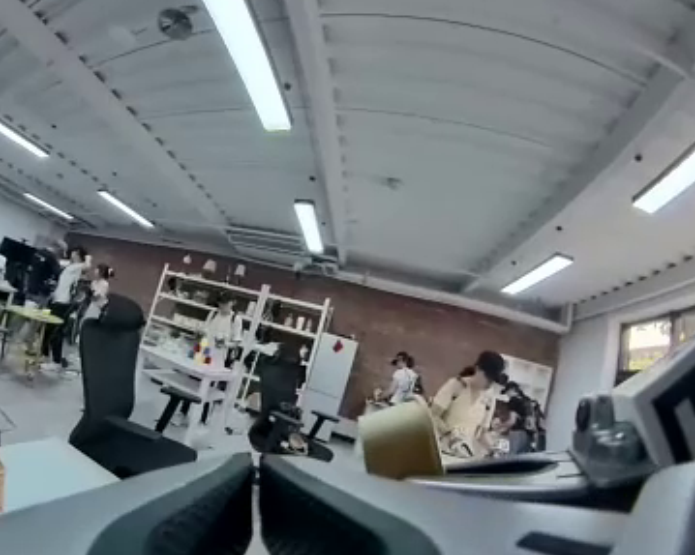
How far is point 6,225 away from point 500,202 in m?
7.244

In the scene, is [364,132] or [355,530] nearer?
[355,530]

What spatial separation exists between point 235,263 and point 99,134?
2829 millimetres

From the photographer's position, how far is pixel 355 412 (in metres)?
4.152

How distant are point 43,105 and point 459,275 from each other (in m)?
5.876

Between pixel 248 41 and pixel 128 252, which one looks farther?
pixel 128 252

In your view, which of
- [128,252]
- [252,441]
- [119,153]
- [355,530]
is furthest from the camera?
[128,252]

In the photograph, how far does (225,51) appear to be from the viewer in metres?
1.654

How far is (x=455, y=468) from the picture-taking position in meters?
0.178

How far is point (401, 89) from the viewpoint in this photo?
1886 mm

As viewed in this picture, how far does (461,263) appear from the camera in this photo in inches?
171.27

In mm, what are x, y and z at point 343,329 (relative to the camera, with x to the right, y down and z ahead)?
(-43, 796, 4516)

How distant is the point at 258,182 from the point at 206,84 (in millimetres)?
1457

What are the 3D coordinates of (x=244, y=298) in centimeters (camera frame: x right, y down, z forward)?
(-162.4, 32.9, 448.7)

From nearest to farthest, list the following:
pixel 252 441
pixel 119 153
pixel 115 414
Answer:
pixel 115 414 < pixel 252 441 < pixel 119 153

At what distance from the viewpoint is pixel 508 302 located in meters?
4.778

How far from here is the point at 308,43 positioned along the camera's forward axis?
1.417m

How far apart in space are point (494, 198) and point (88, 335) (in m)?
3.250

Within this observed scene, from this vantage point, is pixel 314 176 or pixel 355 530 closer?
pixel 355 530

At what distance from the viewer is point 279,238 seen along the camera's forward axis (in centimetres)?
438.2

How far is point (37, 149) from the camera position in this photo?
204.0cm

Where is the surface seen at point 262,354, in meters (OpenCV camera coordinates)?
(-1.199, 1.127, 4.015)

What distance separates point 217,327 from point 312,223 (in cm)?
152.9
